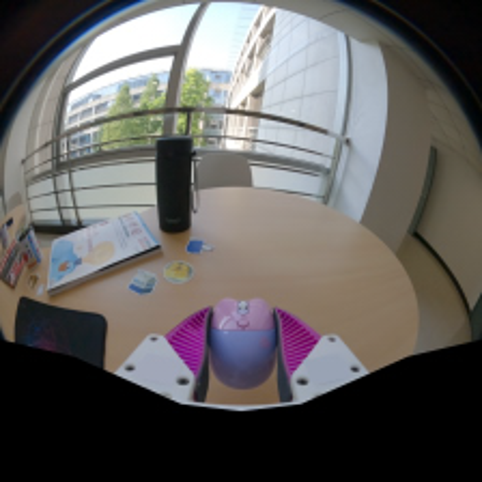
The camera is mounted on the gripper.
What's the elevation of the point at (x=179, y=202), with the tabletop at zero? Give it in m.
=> Approximately 0.075 m
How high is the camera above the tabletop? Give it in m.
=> Approximately 0.233 m
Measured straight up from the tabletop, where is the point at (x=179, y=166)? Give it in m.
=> Approximately 0.154 m
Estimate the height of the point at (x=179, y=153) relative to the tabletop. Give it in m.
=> Approximately 0.181 m
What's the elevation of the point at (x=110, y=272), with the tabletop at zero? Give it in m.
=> Approximately 0.000 m
